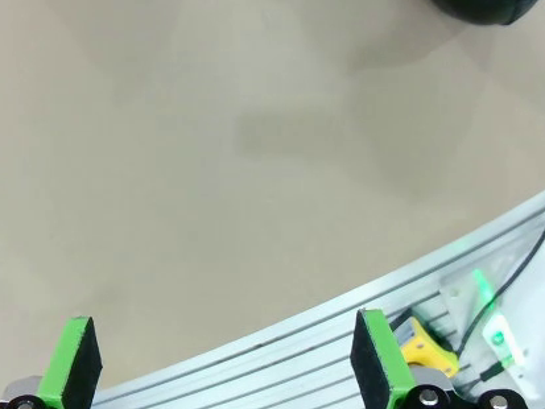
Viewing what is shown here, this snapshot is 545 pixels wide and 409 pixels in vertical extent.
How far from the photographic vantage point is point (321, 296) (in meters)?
0.368

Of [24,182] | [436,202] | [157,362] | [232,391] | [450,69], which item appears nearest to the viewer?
[450,69]

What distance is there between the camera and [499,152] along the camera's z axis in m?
0.318

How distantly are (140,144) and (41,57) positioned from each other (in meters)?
0.104

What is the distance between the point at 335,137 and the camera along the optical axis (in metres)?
0.325

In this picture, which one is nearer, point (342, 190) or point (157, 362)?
point (342, 190)

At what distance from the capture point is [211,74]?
316 millimetres

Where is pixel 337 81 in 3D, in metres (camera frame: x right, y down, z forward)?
(0.044, -0.082, 0.312)

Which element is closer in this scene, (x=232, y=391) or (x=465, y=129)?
(x=465, y=129)

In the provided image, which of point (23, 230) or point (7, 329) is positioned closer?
point (23, 230)

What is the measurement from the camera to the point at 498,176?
0.324 meters

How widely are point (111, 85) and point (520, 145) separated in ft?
0.983

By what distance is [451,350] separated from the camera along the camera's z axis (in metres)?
0.522

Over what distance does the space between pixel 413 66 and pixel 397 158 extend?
65 millimetres

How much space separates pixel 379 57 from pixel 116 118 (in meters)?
0.190

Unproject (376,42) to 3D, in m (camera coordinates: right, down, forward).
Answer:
(0.071, -0.106, 0.300)

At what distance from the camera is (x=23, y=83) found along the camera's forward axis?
327 mm

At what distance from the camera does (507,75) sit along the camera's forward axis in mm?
299

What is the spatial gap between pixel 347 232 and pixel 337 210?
0.063ft

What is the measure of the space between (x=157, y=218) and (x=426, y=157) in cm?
20.3

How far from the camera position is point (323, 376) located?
0.562m

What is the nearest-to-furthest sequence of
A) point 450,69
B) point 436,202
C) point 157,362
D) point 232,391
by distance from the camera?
point 450,69 < point 436,202 < point 157,362 < point 232,391

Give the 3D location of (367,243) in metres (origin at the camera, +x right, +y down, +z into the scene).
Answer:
(0.071, 0.029, 0.350)
